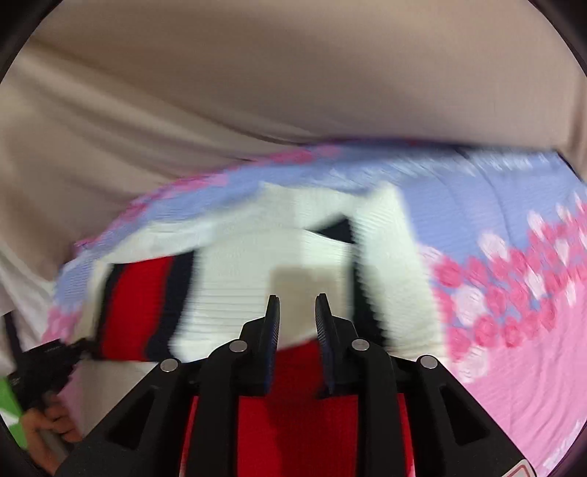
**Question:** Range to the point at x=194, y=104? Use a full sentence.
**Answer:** The camera depth at the point at x=194, y=104 is 25.4cm.

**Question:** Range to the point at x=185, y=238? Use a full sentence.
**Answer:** The camera depth at the point at x=185, y=238 is 27.8cm.

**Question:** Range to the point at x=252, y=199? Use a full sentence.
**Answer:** The camera depth at the point at x=252, y=199 is 28.6cm.

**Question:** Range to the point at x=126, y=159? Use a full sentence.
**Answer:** The camera depth at the point at x=126, y=159 is 32.2cm.

